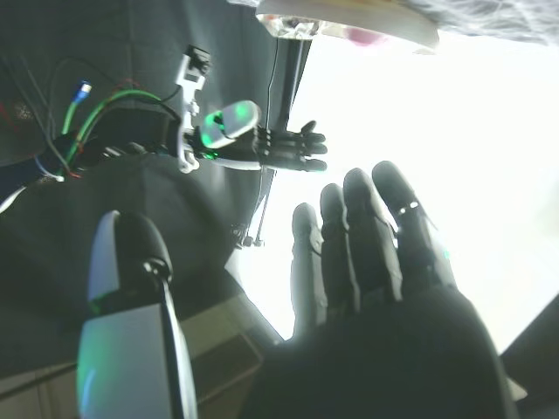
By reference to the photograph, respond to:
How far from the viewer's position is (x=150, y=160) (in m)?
0.71

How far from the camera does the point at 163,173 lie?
73.9 centimetres
